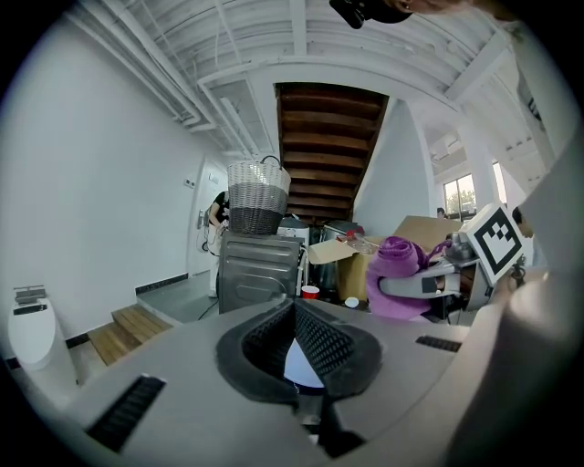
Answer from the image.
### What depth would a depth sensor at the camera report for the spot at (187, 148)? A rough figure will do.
1.5m

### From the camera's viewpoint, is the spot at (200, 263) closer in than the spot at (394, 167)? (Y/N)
N

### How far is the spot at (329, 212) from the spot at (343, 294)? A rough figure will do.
2.1m

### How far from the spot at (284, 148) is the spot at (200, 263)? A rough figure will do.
2.3m

